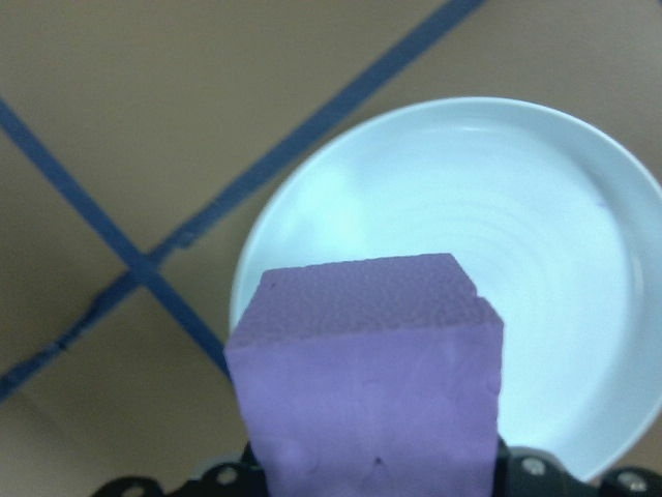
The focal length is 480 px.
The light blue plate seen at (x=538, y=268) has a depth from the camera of 8.2 inches.
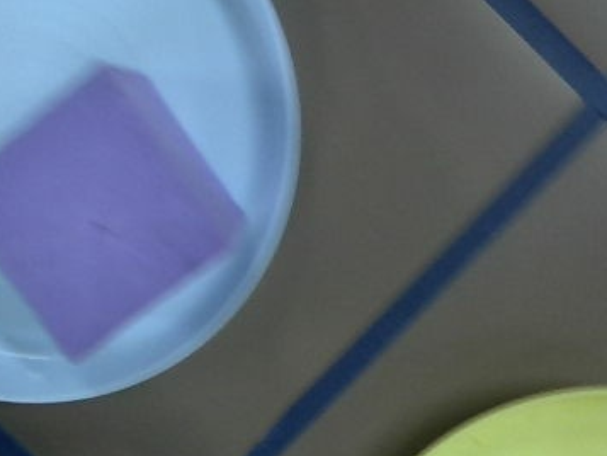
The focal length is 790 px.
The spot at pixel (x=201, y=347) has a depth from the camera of 11.3 inches.
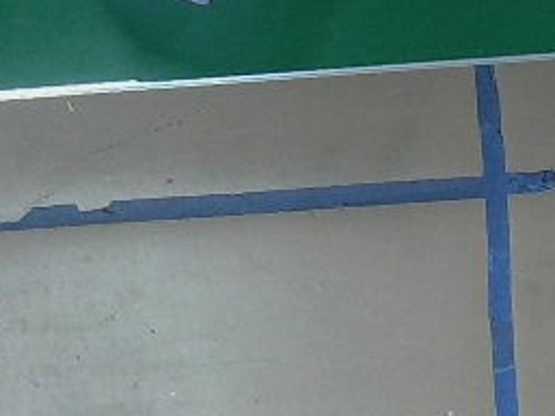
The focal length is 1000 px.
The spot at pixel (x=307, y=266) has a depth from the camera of 18.1 inches.
